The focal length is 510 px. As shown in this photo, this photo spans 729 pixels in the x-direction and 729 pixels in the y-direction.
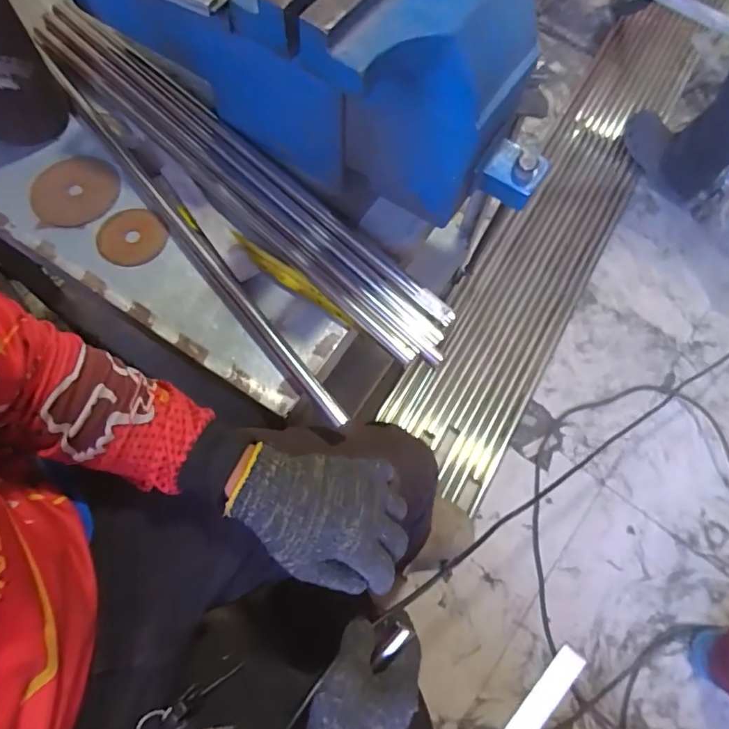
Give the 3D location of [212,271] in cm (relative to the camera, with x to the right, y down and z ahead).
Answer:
(-15.9, -9.8, 53.8)

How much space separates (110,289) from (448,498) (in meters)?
0.662

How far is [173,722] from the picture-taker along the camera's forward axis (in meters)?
0.412

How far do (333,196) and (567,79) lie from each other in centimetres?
113.9

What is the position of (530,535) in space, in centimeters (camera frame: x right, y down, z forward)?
(30.4, 31.1, 94.8)

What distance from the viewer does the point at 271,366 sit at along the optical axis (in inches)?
19.87

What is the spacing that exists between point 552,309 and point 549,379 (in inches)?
6.24

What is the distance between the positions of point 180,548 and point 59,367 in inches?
7.17

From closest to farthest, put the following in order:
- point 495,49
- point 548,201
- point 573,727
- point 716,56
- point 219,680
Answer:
point 495,49 < point 219,680 < point 573,727 < point 548,201 < point 716,56

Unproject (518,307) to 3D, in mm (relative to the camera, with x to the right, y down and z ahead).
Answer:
(334, -124, 1111)

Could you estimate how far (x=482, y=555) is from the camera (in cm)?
93.6

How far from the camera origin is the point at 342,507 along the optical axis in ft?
1.360

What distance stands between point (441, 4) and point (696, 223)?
116.4cm

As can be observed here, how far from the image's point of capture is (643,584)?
92.7 centimetres

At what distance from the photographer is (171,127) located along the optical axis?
0.585 meters

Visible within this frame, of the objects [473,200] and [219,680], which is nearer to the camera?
[219,680]

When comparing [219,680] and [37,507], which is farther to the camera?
[219,680]

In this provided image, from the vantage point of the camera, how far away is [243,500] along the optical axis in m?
0.408

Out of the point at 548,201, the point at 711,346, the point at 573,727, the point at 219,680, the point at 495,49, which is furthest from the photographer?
the point at 548,201

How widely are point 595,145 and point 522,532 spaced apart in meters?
0.965

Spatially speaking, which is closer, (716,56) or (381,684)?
(381,684)

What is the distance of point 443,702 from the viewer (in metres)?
0.852

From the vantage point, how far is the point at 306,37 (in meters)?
0.329
